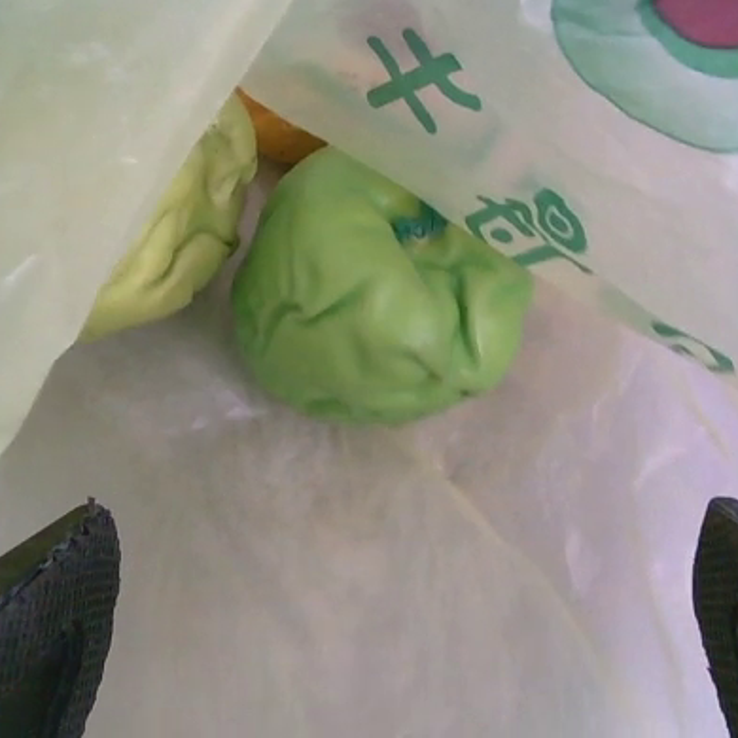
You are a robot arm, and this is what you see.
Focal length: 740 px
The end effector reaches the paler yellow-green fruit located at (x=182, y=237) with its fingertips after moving 4.5 cm left, 1.4 cm up and 6.7 cm forward.
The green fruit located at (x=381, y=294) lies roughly 5.8 cm from the fingertips.
